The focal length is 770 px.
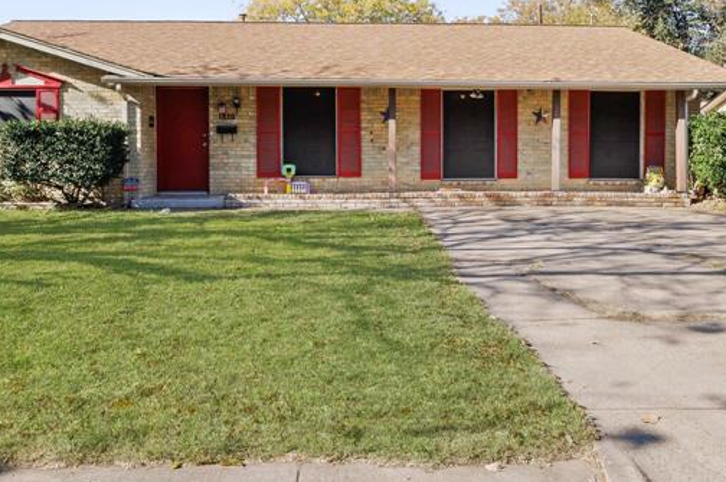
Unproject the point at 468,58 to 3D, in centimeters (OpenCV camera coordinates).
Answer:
(231, -398, 1629)

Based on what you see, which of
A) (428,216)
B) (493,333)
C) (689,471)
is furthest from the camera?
(428,216)

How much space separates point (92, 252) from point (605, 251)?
5.98m

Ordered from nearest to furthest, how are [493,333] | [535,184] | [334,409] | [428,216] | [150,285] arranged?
1. [334,409]
2. [493,333]
3. [150,285]
4. [428,216]
5. [535,184]

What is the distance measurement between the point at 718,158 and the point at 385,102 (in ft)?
21.0

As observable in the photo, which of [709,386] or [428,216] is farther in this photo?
[428,216]

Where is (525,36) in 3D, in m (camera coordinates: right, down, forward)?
(4.00, -5.04, 18.38)

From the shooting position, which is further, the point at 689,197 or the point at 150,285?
the point at 689,197

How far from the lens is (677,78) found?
14746 mm

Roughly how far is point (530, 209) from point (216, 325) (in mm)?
9565

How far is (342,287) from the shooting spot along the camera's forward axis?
22.6 ft

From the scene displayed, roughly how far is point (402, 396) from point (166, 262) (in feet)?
15.0

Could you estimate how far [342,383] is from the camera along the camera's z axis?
4382 millimetres

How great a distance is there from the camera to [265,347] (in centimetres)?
506

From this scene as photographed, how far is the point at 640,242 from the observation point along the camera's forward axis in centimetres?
994

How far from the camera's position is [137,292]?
6.70 meters

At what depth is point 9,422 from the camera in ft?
12.8

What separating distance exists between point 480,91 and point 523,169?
1867mm

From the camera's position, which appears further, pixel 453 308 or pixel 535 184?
pixel 535 184

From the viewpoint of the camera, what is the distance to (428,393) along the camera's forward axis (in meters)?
4.22

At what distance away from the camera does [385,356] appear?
192 inches

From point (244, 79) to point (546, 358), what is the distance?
1057cm

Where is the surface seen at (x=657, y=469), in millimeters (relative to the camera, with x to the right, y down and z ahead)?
(1277, 978, 3400)
